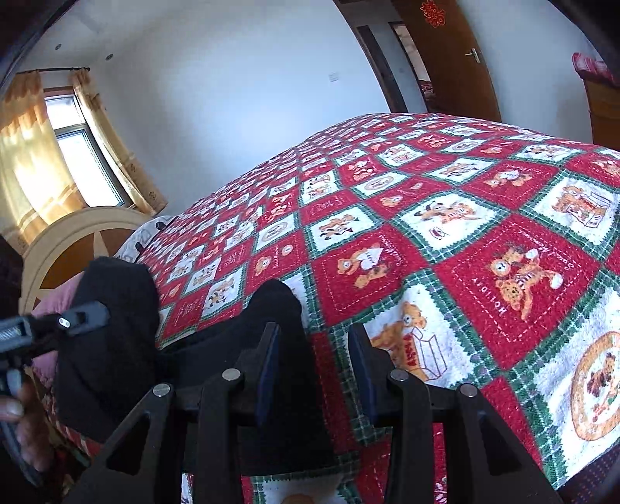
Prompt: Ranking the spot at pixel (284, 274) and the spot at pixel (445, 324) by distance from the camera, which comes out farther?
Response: The spot at pixel (284, 274).

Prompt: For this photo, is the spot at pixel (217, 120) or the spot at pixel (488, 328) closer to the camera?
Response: The spot at pixel (488, 328).

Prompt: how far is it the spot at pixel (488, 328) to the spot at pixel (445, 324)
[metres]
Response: 0.03 m.

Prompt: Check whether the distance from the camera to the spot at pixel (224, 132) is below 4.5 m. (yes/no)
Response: Yes.

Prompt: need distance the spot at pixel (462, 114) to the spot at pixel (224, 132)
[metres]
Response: 2.58 m.

